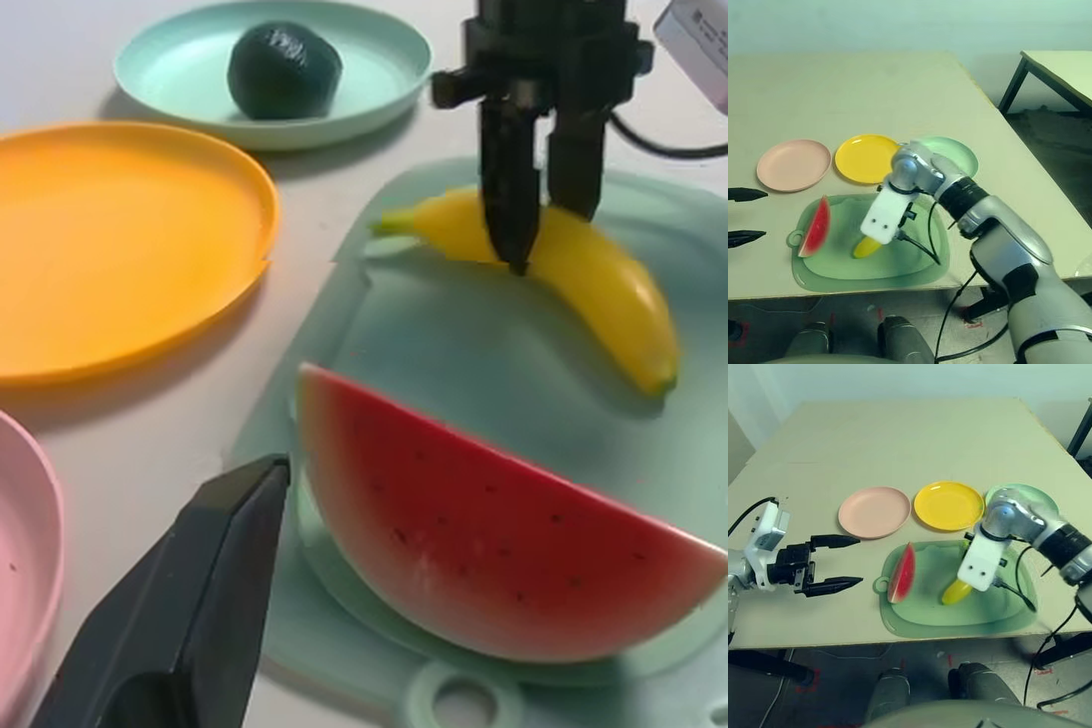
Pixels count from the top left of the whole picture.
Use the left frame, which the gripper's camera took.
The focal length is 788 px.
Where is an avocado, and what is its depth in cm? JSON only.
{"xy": [281, 68], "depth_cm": 45.6}
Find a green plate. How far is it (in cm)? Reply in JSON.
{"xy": [378, 64], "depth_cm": 53.1}
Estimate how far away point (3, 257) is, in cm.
37.8
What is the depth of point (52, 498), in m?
0.257
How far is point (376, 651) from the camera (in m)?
0.245
